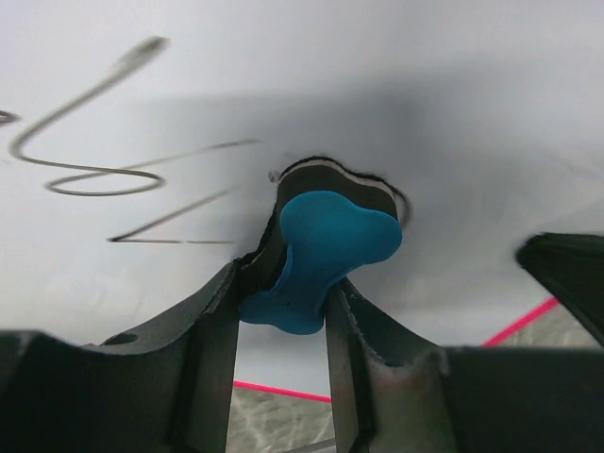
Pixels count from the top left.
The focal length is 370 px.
Are the camera and the small blue-black eraser at (330, 236) separated by more than 6.5 cm? True or false?
=> true
what is distance of the scribbles at (94, 170) to the camera
=> 11.3 cm.
How far is it from the scribbles at (94, 170) over to the small blue-black eraser at (330, 236)?
=> 7.5 cm
Pixel (465, 164) from pixel (422, 25), distance?
=> I get 4.6 cm.
Please tell me the depth of pixel (485, 277) as seen from the camera.
=> Close to 15.3 cm.
